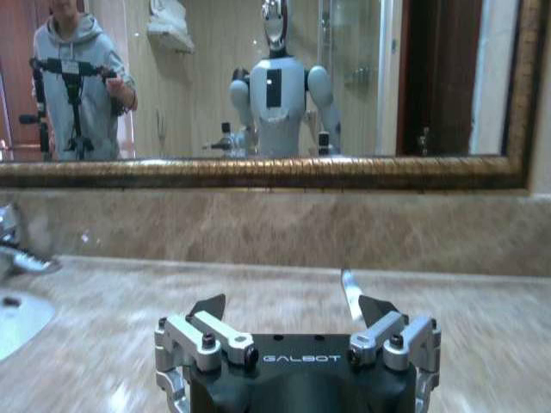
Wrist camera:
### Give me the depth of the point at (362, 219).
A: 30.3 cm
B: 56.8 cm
B

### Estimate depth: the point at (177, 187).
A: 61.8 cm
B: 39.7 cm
A

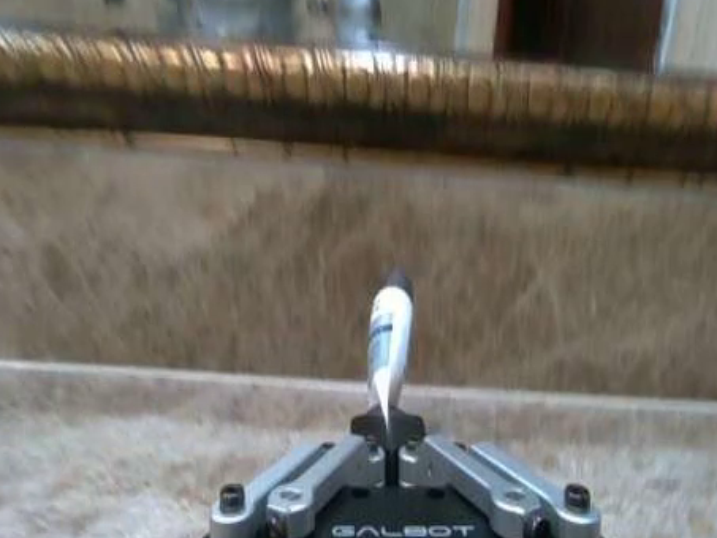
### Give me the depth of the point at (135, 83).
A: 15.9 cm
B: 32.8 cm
B

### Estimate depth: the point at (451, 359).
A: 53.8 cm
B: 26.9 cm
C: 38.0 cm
C

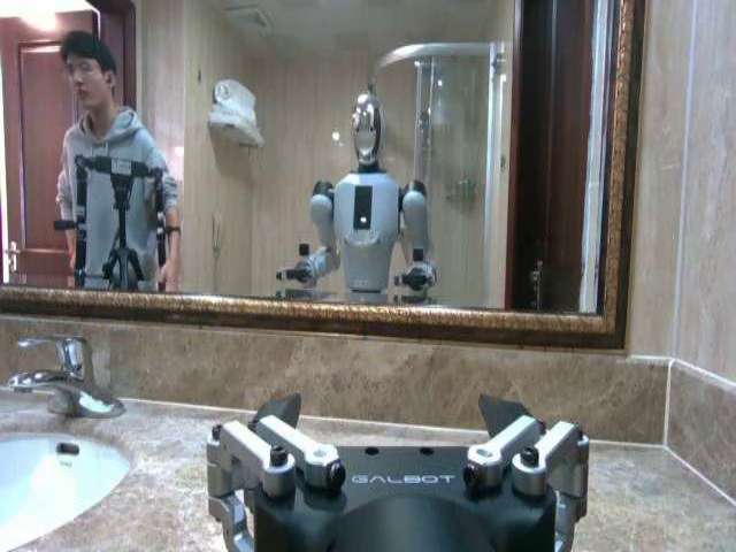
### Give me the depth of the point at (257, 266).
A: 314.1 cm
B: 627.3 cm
A

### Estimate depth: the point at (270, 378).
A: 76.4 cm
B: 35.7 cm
A

